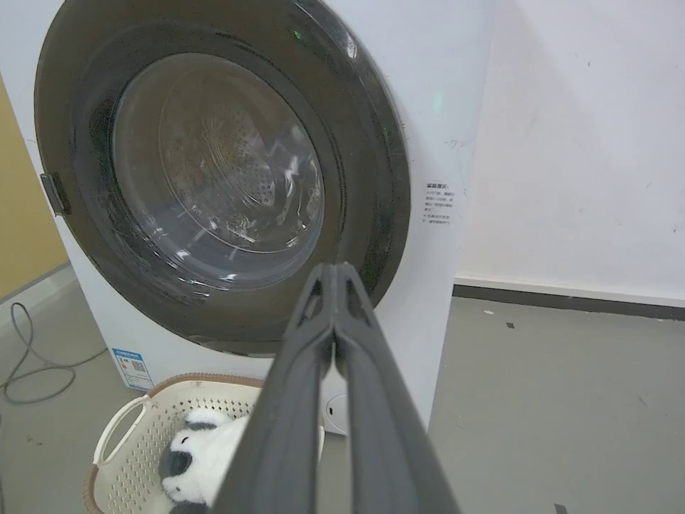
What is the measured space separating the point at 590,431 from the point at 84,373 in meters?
1.084

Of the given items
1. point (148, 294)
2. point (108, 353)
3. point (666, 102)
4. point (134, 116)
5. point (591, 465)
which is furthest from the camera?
point (108, 353)

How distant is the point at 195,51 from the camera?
0.353 m

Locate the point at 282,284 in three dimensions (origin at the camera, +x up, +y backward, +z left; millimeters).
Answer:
(-38, -481, 84)

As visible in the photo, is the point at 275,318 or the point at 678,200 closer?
the point at 275,318

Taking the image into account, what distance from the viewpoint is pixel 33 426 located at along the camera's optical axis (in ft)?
2.170

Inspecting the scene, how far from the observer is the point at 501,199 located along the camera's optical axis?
2.812ft

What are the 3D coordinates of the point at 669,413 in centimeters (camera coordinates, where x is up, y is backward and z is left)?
(-30.6, -67.9, -63.9)

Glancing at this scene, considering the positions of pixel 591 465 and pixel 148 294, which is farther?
pixel 591 465

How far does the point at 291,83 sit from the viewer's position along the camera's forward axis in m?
0.339

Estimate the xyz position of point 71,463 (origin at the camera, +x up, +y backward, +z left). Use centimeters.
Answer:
(-37.7, -59.5, 49.2)

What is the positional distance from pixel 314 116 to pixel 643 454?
30.91 inches

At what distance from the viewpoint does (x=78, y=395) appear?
73.2cm

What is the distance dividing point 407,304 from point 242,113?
1.030 ft

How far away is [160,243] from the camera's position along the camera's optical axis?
51.6 cm

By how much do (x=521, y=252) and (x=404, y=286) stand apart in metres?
0.600

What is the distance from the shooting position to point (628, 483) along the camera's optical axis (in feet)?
1.861

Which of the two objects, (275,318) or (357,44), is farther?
(275,318)

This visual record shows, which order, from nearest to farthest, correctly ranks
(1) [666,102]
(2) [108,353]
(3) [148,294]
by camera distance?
1. (3) [148,294]
2. (1) [666,102]
3. (2) [108,353]

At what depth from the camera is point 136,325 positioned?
0.600m

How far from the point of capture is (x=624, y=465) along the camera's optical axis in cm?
59.5

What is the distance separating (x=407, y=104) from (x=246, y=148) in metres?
0.216

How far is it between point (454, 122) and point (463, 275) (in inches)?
27.14
